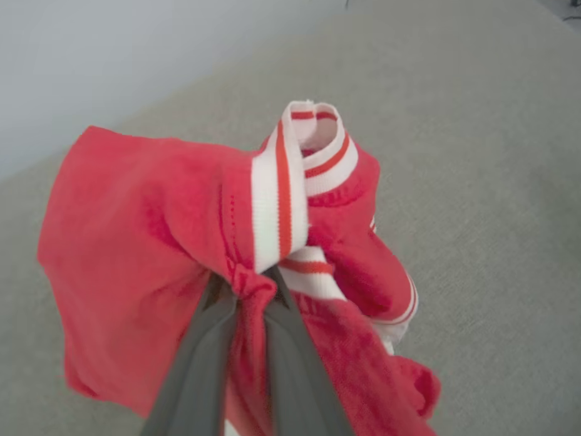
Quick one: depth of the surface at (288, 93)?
Its depth is about 0.347 metres.
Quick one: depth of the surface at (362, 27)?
Its depth is about 0.412 metres.
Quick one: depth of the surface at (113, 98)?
Its depth is about 0.424 metres.
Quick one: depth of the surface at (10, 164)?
Its depth is about 0.393 metres.
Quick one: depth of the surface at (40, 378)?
Its depth is about 0.211 metres.
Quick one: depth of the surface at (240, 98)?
Its depth is about 0.342 metres.
